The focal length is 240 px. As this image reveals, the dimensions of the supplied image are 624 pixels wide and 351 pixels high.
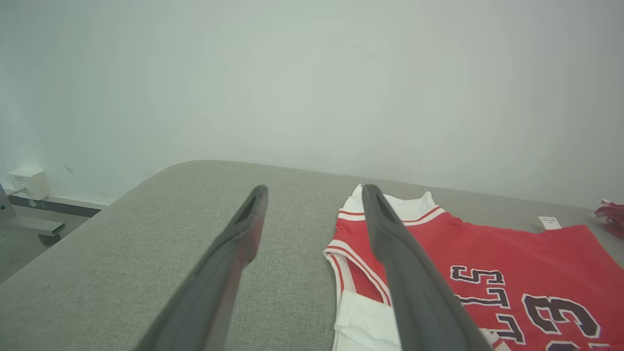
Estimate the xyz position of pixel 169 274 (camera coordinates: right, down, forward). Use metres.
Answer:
(-0.147, 0.108, 0.243)

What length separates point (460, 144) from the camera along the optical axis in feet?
2.073

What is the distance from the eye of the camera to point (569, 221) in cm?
43.3

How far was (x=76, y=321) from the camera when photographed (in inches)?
7.64

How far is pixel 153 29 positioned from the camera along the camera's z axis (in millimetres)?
550

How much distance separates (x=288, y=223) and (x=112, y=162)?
2.239ft

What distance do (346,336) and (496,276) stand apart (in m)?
0.202

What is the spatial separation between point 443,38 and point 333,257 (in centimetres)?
55.9

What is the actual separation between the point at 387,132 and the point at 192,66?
0.521 metres

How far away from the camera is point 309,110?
612 millimetres

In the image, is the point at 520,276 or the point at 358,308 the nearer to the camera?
the point at 358,308

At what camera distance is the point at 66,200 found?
747 millimetres

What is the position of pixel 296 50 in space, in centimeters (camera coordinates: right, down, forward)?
(-3.6, -28.4, 55.8)

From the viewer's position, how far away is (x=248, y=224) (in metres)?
0.083

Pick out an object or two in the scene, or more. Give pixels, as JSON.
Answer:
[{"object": "white wall box", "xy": [29, 183]}]

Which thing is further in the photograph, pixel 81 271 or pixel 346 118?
pixel 346 118

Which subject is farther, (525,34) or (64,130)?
(64,130)

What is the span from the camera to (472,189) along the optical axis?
68.1cm
